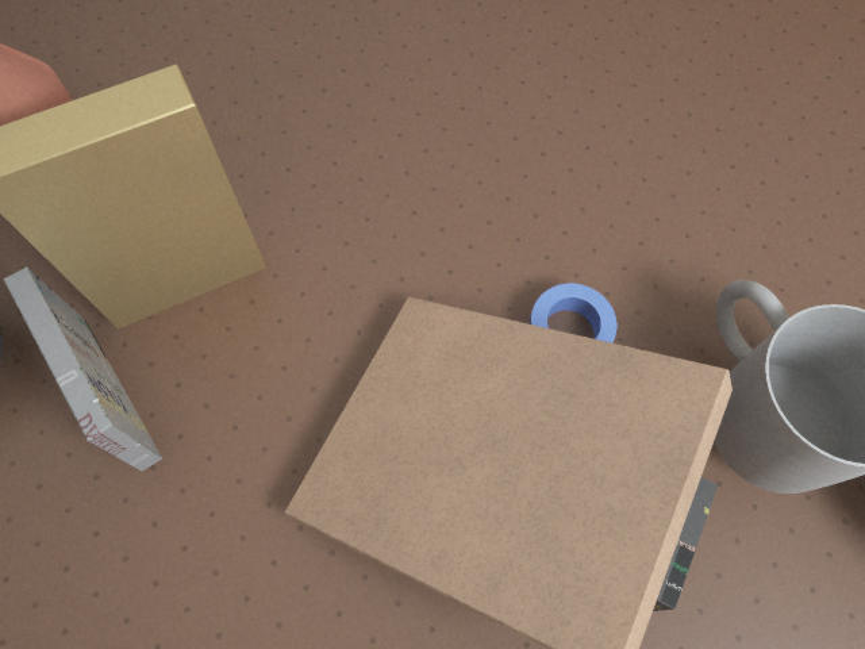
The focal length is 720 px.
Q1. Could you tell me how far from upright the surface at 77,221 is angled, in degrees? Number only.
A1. 0

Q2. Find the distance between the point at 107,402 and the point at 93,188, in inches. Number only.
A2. 4

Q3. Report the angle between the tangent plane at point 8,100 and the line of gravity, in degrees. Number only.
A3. 28

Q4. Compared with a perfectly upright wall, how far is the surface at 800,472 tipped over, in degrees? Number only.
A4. 1

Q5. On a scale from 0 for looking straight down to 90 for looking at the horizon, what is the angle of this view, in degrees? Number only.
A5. 23

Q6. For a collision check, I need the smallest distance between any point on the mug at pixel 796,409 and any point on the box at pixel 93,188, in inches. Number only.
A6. 11

